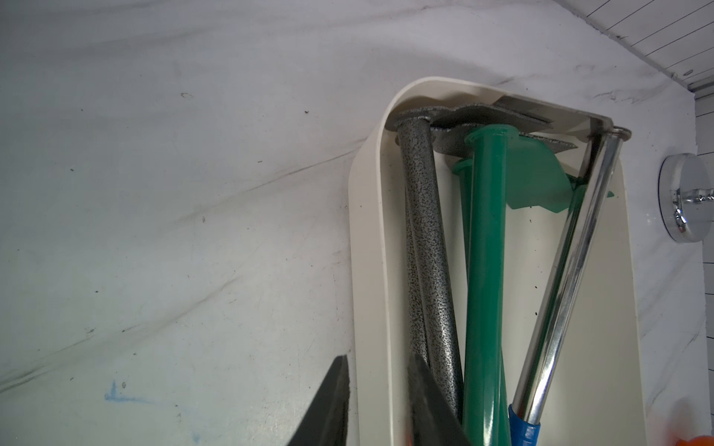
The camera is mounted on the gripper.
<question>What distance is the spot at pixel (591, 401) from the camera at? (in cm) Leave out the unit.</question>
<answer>25.8</answer>
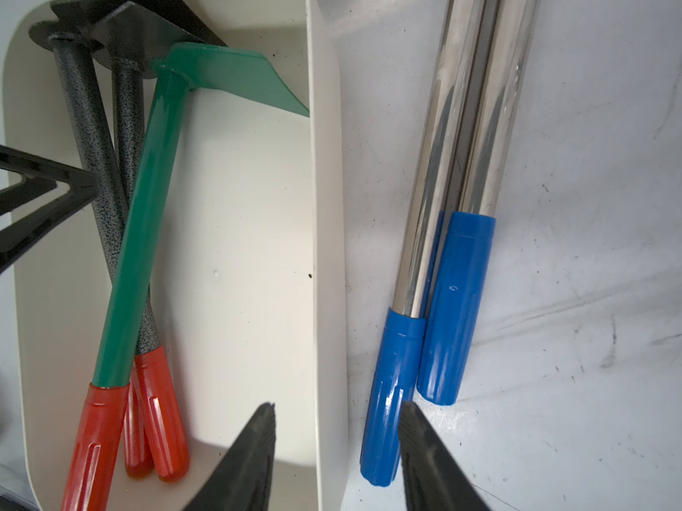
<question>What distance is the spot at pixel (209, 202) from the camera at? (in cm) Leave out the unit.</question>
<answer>24.3</answer>
